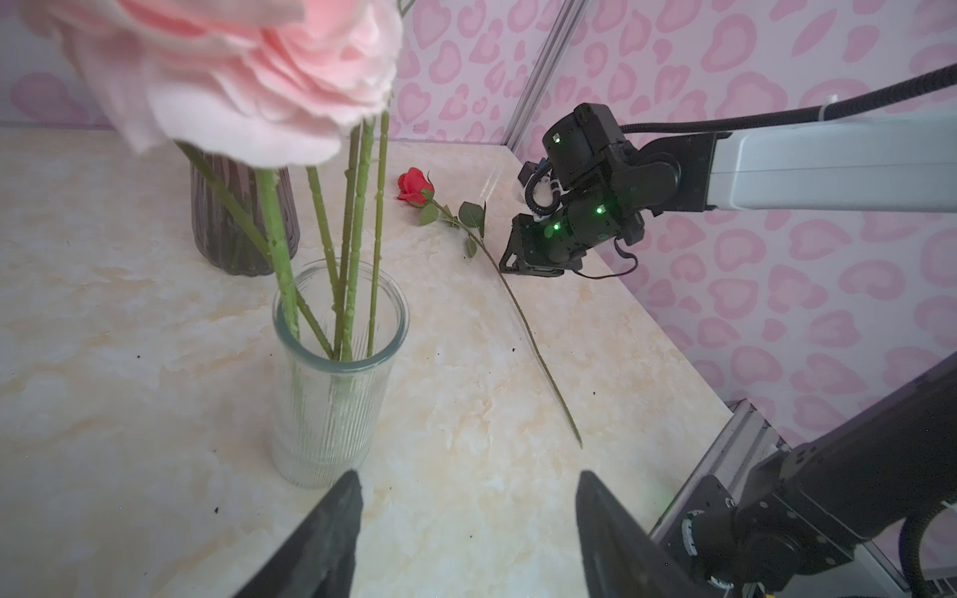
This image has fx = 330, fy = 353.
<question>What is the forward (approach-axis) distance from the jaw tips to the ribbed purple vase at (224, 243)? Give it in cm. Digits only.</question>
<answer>27.7</answer>
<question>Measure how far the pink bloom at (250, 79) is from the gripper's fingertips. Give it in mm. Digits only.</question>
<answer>100</answer>
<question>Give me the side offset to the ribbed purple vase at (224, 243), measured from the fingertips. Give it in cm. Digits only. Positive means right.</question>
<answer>-24.6</answer>
